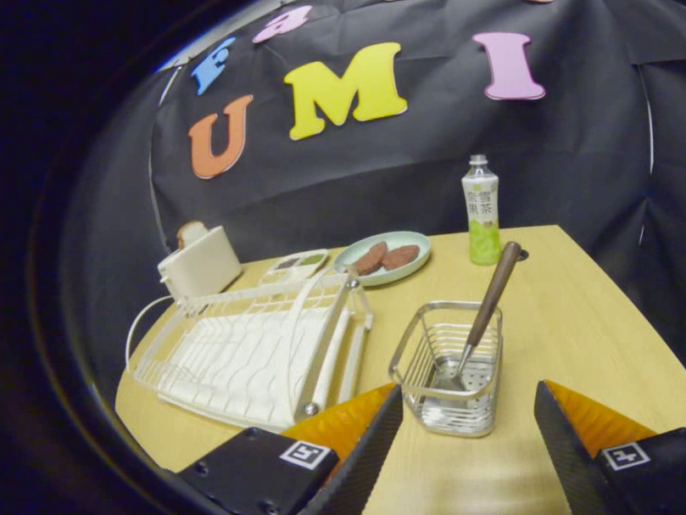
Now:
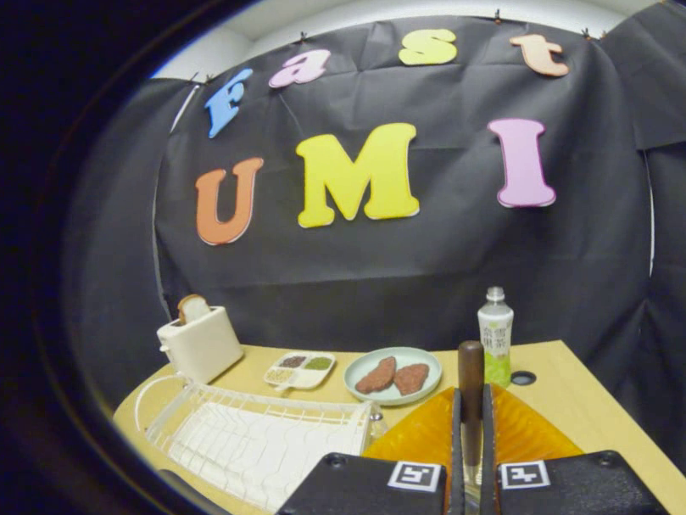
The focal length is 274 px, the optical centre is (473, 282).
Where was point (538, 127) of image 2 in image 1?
[524, 38]
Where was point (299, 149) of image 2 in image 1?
[287, 78]
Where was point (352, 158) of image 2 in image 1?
[339, 75]
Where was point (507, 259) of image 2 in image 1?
[498, 147]
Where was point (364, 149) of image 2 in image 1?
[350, 67]
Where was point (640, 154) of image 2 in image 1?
[634, 68]
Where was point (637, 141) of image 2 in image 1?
[630, 56]
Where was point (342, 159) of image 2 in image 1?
[329, 78]
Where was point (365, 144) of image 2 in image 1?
[351, 63]
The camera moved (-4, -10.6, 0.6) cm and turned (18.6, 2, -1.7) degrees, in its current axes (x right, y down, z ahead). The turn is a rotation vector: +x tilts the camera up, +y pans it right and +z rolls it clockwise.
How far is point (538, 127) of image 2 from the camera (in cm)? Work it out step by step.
Same point in image 1: (524, 38)
Lens distortion: too large to triangulate
Estimated depth ≈ 65.7 cm
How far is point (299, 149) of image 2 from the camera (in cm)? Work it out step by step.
Same point in image 1: (287, 78)
Lens distortion: too large to triangulate
Estimated depth ≈ 57.8 cm
